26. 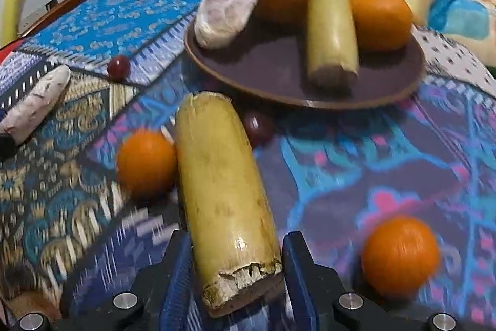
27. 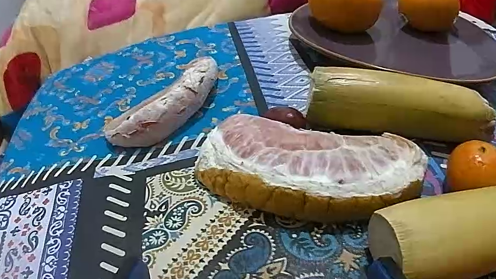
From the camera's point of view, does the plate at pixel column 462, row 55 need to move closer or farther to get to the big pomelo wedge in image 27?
closer
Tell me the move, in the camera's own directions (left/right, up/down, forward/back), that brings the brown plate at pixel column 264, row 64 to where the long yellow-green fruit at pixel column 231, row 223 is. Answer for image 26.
left 2.4 centimeters / down 9.9 centimeters / back 10.9 centimeters
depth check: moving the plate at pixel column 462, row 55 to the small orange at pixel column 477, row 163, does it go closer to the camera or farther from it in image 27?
closer
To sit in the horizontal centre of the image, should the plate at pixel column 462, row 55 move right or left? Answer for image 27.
left
